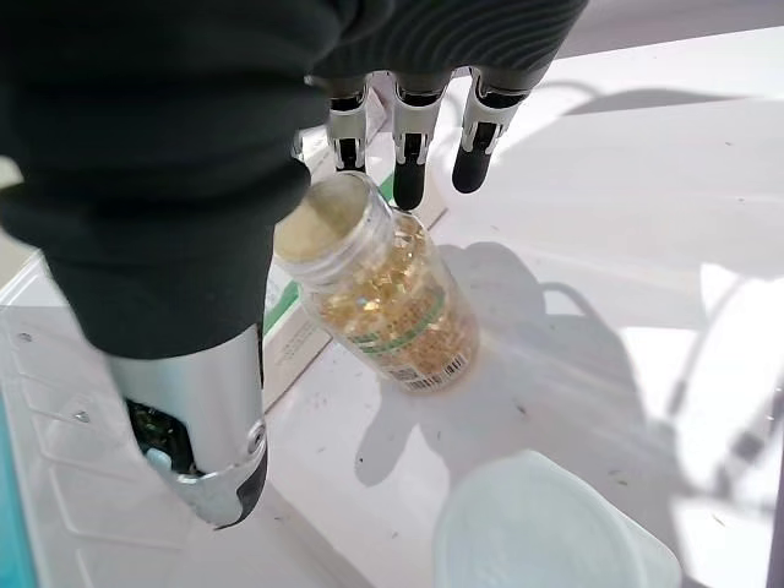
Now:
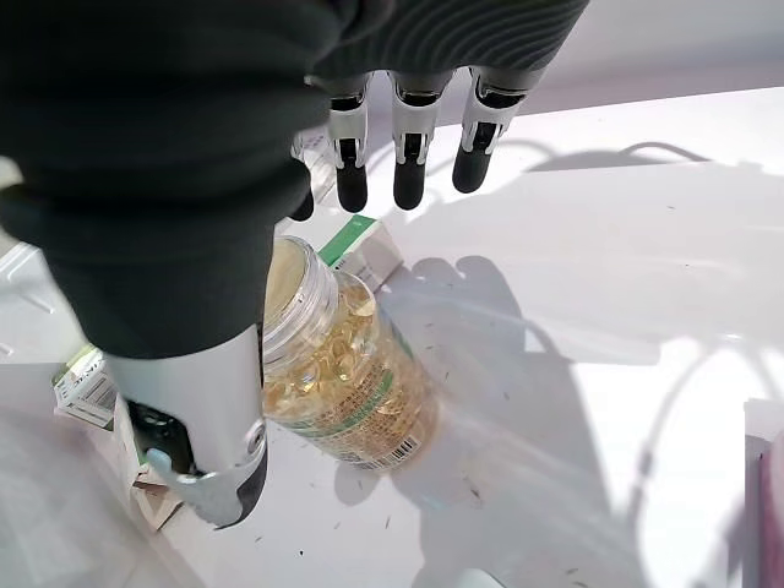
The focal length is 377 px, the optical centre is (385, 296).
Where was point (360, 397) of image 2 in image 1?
[416, 314]
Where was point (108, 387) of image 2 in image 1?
hidden
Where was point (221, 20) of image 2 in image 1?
on the gripper
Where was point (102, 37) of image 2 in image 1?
on the gripper
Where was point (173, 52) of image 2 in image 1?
on the gripper
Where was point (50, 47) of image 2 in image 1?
on the gripper
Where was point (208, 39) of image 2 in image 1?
on the gripper
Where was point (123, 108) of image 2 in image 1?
on the gripper
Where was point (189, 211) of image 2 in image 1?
on the gripper
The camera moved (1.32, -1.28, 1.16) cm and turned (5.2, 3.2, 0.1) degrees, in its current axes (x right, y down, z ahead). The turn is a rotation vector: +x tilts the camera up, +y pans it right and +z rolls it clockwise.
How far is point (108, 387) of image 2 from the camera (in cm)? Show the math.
Match in image 1: hidden, so can't triangulate
Depth by eye: about 23.7 cm
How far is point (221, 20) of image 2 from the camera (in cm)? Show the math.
Match in image 1: it moves with the camera, so can't triangulate
Depth by eye: about 4.0 cm
